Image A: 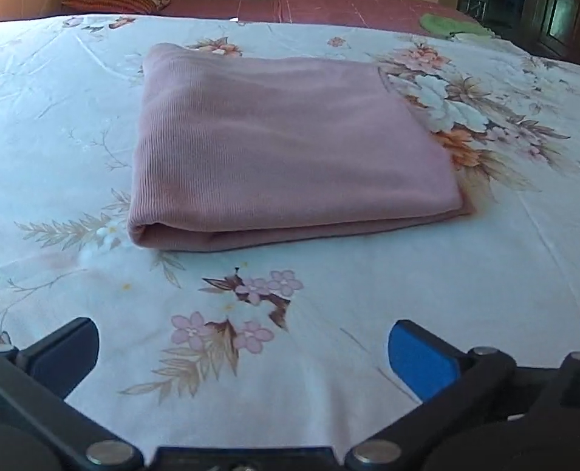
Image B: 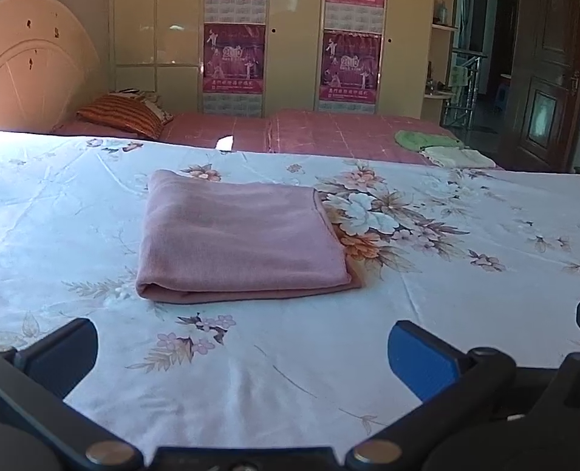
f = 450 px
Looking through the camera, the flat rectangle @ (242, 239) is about 50.9 cm away.
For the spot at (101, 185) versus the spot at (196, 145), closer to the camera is the spot at (101, 185).
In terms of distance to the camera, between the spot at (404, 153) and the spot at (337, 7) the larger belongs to the spot at (337, 7).
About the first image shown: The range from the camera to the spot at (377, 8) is 173.9 cm.
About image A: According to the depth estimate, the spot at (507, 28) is 368.3 cm from the camera.
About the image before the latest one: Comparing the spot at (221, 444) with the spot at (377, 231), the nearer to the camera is the spot at (221, 444).
